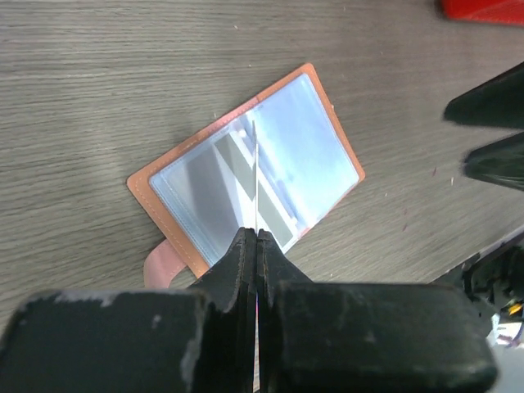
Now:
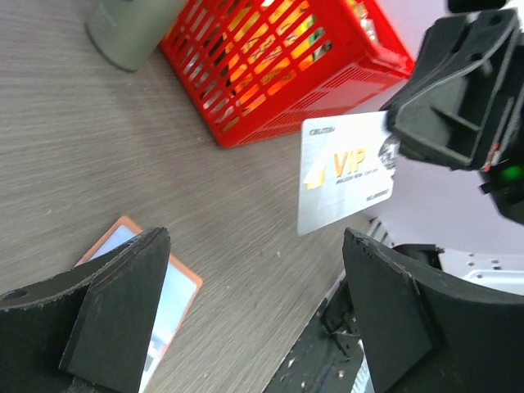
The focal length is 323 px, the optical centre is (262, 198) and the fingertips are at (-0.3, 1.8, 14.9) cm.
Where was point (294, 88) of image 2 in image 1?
out of view
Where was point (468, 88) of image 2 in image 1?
out of view
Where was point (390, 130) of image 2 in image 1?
out of view
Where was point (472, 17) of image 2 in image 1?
out of view
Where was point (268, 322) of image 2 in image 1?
[410, 251]
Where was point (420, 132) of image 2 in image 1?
out of view
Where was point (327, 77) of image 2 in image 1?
out of view
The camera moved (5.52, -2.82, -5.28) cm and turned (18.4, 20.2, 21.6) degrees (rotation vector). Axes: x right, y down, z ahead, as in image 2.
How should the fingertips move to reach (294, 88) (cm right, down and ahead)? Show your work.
Match in image 1: out of view, so can't triangulate
Depth: about 36.5 cm
Right of the camera = (x - centre x) * depth / focal length = (294 - 262) * 36.5 / 323 = 3.6 cm
Down from the camera = (y - centre y) * depth / focal length = (88 - 198) * 36.5 / 323 = -12.4 cm
Offset = (right, down, depth) - fingertips = (3.6, -12.4, 36.5) - (-0.3, 1.8, 14.9) = (3.9, -14.2, 21.6) cm
Between the fingers? no
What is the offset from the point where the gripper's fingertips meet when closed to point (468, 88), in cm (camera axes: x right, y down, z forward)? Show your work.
Match in image 1: out of view, so can't triangulate
Depth: about 21.1 cm
Right of the camera: about 13.7 cm
Down from the camera: about -7.3 cm
Offset = (right, down, depth) - fingertips = (13.7, -7.3, 21.1) - (-0.3, 1.8, 14.9) = (14.0, -9.1, 6.2) cm
Between the fingers? no
